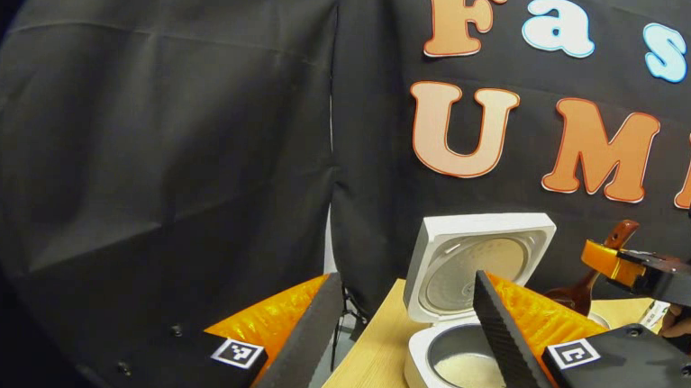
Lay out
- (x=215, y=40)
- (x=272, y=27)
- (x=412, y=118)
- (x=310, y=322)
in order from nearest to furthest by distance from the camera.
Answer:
(x=310, y=322) → (x=215, y=40) → (x=272, y=27) → (x=412, y=118)

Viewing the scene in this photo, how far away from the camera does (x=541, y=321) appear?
85mm

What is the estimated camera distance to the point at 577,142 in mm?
609

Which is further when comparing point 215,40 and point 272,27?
point 272,27

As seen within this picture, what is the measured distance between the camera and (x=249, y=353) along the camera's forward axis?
0.080 m

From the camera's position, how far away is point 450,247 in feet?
1.213

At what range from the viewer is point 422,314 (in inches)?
17.77

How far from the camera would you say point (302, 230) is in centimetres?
94.2

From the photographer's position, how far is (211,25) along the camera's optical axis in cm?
47.6

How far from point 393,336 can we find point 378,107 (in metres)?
0.769

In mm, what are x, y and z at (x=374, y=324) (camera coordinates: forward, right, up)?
(625, 52, -356)

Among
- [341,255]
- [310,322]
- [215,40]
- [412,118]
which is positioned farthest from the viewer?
[341,255]

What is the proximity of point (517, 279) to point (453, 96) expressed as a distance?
612 mm

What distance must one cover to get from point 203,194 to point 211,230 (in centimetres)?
9.9

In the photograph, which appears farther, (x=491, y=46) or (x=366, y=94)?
(x=366, y=94)

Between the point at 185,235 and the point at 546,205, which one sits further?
the point at 546,205

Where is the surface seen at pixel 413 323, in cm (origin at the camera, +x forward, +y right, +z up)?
(62.9, 14.6, -36.5)

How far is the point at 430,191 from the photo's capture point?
0.886 m

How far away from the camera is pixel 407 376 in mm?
432

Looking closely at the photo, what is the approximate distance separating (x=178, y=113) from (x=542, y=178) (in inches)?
36.61

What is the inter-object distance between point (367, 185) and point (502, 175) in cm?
45.6

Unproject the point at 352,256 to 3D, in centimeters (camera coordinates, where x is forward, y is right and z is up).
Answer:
(108.2, 2.1, -27.0)

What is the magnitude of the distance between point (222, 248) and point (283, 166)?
12.45 inches
